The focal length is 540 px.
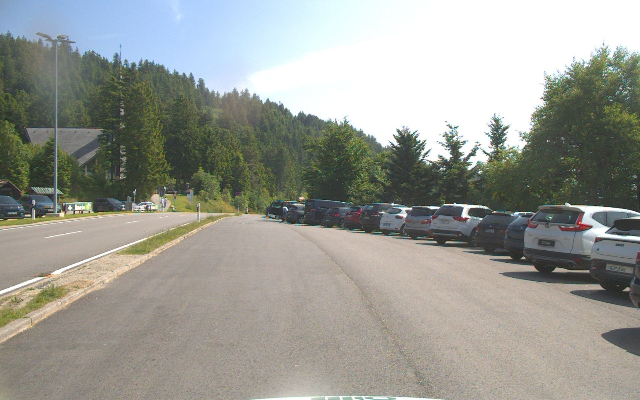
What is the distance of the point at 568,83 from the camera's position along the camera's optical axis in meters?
24.5

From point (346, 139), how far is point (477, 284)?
136 feet

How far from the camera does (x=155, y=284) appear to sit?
30.9 feet

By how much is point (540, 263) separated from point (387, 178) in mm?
37347

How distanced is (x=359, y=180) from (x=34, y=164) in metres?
53.5

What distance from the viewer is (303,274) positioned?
433 inches

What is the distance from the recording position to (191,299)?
802cm

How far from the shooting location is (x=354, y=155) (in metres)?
51.5

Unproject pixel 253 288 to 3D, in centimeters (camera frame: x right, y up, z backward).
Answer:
(-122, -150, -917)

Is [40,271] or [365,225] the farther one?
[365,225]

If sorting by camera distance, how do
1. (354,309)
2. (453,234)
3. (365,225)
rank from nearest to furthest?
(354,309), (453,234), (365,225)

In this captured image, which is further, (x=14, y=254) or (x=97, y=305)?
(x=14, y=254)

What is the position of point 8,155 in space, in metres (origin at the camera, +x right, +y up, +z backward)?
(-43.38, 5.39, -73.61)

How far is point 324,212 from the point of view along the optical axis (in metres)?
37.4

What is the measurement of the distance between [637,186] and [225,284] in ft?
67.3

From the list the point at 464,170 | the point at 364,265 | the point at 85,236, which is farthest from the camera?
the point at 464,170

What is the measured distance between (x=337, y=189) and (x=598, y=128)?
95.9 ft

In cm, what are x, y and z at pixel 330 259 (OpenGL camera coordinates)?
(14, -156, -1394)

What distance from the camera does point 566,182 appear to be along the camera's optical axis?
3091 cm

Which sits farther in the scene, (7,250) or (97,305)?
(7,250)

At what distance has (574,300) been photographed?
8.86 metres

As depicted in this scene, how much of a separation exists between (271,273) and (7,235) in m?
14.4

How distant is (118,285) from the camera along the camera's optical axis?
9.03 metres
